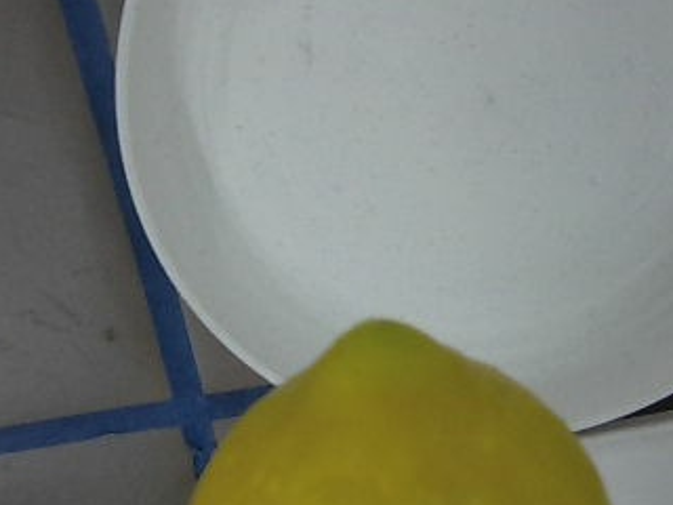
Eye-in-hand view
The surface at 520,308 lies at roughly 296 mm from the camera.
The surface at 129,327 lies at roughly 299 mm from the camera.
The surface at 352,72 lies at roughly 267 mm from the camera.
